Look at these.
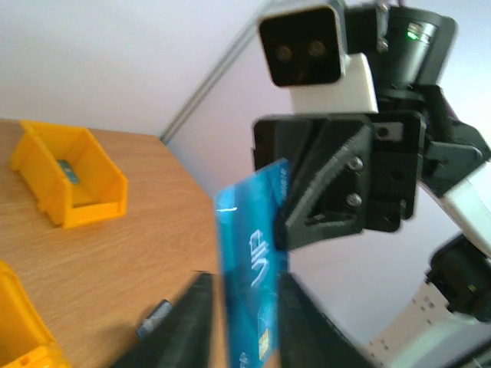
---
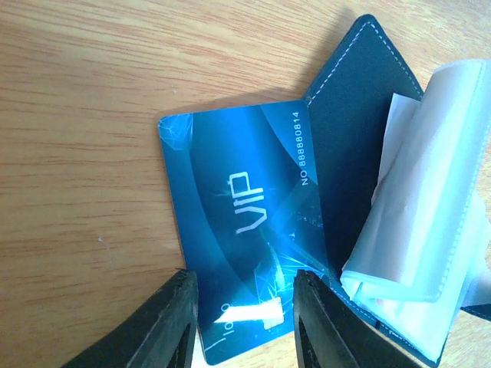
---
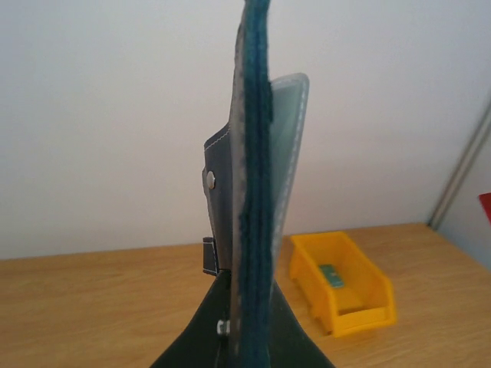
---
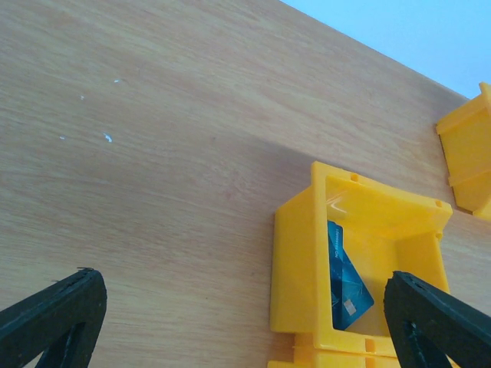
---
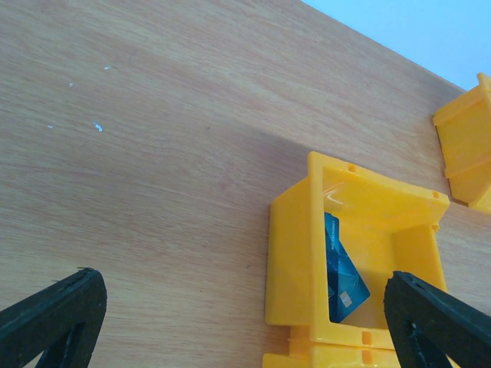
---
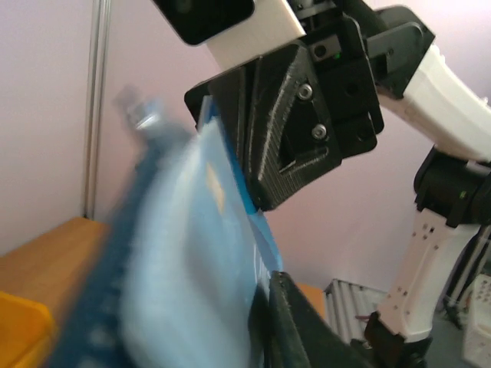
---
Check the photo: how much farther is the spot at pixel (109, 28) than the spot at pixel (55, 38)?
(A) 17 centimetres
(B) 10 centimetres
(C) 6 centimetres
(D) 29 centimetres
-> (B)
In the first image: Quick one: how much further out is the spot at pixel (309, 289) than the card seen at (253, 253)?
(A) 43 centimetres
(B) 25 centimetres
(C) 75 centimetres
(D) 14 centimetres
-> (C)
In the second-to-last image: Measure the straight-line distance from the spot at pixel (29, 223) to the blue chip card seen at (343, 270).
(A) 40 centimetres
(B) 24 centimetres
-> (B)
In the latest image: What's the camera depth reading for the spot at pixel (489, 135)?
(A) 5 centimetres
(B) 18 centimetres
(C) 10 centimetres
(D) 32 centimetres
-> (D)
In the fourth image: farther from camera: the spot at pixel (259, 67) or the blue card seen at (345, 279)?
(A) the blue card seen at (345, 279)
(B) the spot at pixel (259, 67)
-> (B)
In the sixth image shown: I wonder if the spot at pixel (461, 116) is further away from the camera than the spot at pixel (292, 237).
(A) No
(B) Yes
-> (A)
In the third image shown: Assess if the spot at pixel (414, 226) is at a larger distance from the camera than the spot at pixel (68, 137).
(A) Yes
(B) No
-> (A)
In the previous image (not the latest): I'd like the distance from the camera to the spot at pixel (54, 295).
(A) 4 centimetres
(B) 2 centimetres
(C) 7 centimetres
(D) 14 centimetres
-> (C)
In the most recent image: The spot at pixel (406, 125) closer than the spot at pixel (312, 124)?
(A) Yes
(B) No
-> (B)
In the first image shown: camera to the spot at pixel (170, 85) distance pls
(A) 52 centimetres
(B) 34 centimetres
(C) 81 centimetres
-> (C)
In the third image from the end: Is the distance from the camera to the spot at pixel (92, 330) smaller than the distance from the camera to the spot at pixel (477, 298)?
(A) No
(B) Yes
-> (B)
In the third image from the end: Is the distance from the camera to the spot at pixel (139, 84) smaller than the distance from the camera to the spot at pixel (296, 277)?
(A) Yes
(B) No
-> (B)
